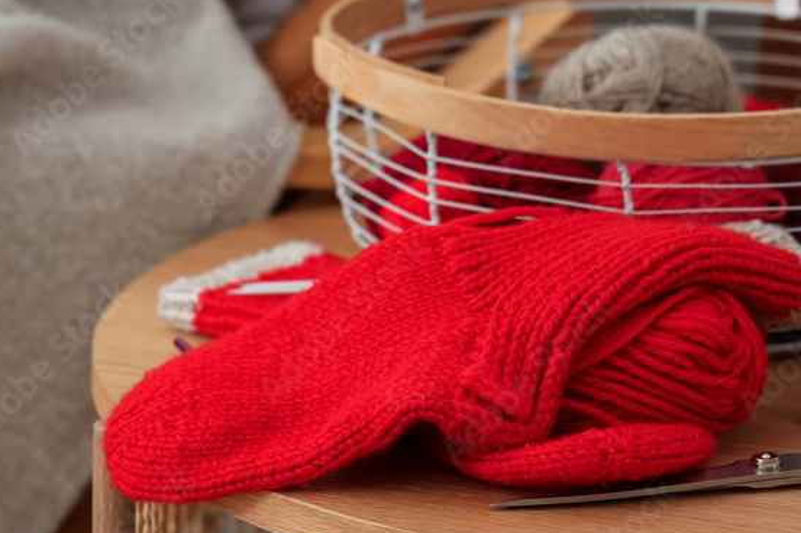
Order the ball of beige yarn at 645,74 and the knitted item at 487,359 by distance to the camera: which is closest? Answer in a sentence.
I'd say the knitted item.
Could you estimate how far the wooden rim of basket at 656,129 is from the camera? Tell me briefly.
Maybe 68.6 cm.
I'd like the real length of the ball of beige yarn at 645,74, please. Answer in a sentence.
I make the ball of beige yarn at 645,74 about 7.8 cm.
